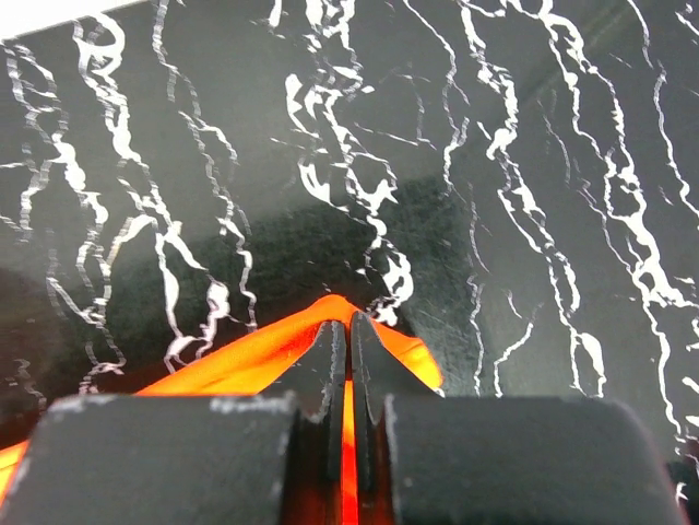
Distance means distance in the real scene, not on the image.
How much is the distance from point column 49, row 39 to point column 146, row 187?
0.104 meters
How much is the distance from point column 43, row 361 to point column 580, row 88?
0.360 meters
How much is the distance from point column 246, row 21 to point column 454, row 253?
0.186 meters
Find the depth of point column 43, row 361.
0.246 meters
